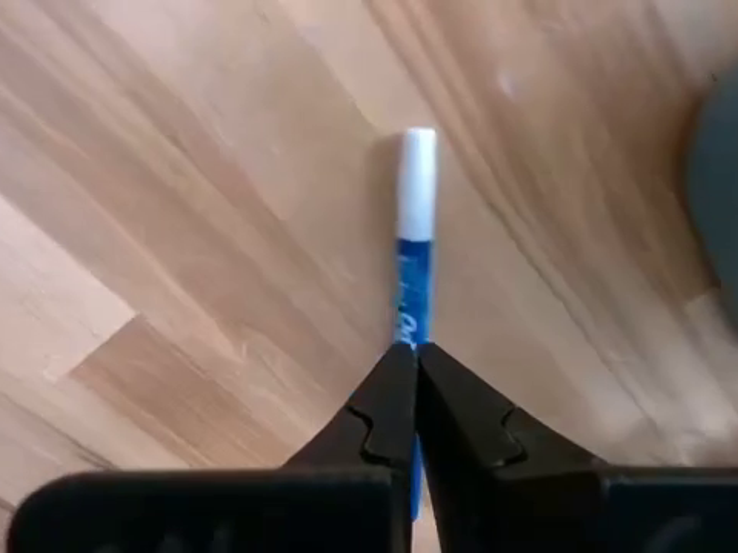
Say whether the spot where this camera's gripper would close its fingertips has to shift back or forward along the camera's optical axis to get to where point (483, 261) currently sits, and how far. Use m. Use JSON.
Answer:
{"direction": "forward", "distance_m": 0.049}

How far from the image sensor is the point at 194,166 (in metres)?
0.14

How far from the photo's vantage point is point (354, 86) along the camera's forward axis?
0.440 ft

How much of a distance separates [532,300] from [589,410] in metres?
0.06

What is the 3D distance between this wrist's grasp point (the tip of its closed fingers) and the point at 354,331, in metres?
0.06

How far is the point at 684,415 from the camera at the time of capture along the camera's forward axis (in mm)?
194

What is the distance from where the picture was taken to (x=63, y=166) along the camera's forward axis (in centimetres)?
13.4

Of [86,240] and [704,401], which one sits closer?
[86,240]

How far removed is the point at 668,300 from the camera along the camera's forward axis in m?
0.17

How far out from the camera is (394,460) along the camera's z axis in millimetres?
60

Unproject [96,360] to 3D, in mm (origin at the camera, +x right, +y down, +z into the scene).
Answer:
(-86, 26, 157)

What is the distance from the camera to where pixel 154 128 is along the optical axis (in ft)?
0.44

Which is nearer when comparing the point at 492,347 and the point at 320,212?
the point at 320,212

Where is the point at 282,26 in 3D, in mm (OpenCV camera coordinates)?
(-22, -64, 127)

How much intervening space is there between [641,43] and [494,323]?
93 millimetres

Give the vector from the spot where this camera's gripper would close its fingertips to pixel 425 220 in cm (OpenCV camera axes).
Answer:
(0.5, -3.5, 3.5)

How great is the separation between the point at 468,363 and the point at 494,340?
12mm

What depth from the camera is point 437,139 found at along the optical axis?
142 millimetres

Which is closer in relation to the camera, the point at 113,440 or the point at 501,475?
the point at 501,475

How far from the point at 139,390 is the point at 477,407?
0.423ft

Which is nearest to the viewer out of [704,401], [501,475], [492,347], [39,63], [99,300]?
[501,475]

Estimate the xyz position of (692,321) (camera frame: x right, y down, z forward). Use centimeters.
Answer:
(11.6, 1.6, 17.7)

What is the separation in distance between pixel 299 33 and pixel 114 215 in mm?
72

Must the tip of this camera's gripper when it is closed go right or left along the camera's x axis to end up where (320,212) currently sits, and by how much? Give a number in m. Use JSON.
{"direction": "left", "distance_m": 0.025}

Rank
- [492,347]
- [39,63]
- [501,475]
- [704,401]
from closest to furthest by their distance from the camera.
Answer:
[501,475]
[39,63]
[492,347]
[704,401]

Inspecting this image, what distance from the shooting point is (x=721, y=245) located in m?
0.15

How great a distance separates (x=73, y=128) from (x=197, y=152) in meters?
0.03
